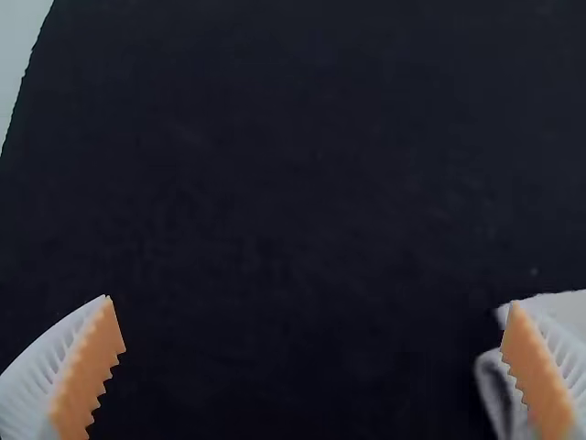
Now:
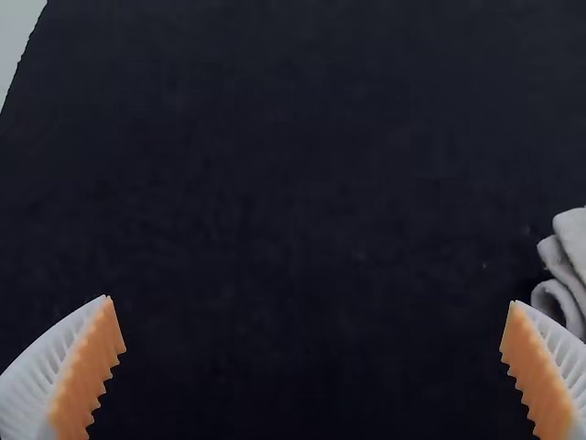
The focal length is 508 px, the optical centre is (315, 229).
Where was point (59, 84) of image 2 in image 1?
[66, 109]
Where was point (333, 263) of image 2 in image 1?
[349, 311]
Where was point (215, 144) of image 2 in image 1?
[231, 183]
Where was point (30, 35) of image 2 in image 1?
[33, 48]
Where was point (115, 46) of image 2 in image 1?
[123, 67]
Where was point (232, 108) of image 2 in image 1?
[246, 144]
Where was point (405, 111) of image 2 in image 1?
[418, 148]
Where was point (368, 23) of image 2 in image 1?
[381, 48]
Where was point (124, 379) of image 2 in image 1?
[150, 423]
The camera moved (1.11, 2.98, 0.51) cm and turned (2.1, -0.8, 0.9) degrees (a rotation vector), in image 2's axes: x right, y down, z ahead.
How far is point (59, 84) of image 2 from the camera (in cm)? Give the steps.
Match in image 1: (66, 109)
Lens distortion: too large to triangulate
Depth ≈ 27.0 cm
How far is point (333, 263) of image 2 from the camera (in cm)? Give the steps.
Match in image 1: (349, 311)
Lens distortion: small
With the camera's turn undone = (349, 311) rotated by (-2.1, 0.8, -0.9) degrees = (358, 330)
Disparity in y = 330 − 263 = 67 px
Pixels from centre = 330 − 229 = 101 px
Depth = (focal length × move down − pixels from centre × move ahead) / disparity = (508 × 2.98 − 101 × 0.51) / 67 = (1513.84 − 51.51) / 67 = 1462.33 / 67 = 21.8 cm
